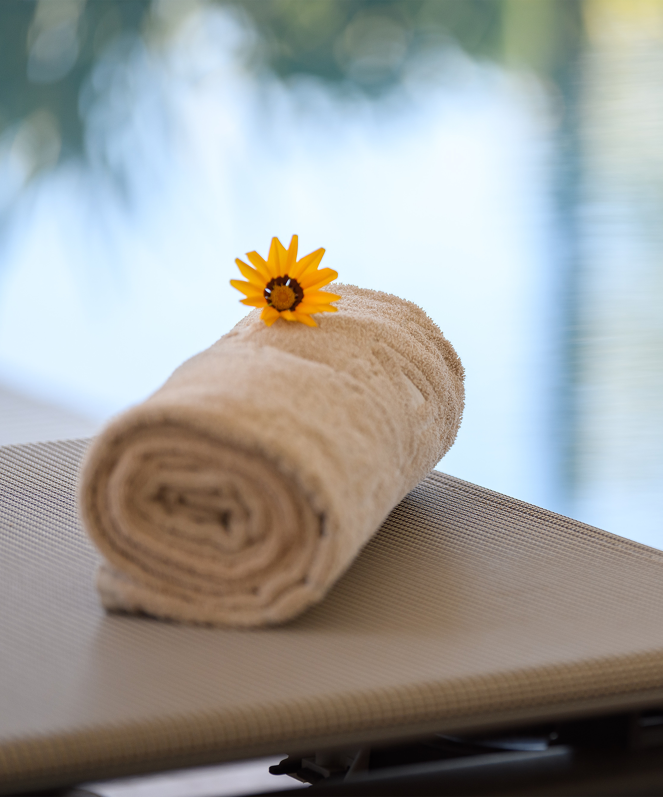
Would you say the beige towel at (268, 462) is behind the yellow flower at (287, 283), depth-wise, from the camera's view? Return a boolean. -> false
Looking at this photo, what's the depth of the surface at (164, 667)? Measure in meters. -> It's roughly 0.770m from the lens.
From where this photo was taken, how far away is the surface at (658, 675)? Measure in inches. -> The camera is 31.4in from the surface at (658, 675).
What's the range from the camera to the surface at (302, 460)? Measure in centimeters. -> I'd say 77.7cm.
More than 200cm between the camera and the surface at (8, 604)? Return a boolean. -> false
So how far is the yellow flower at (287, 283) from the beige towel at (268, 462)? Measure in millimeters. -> My estimate is 194mm.
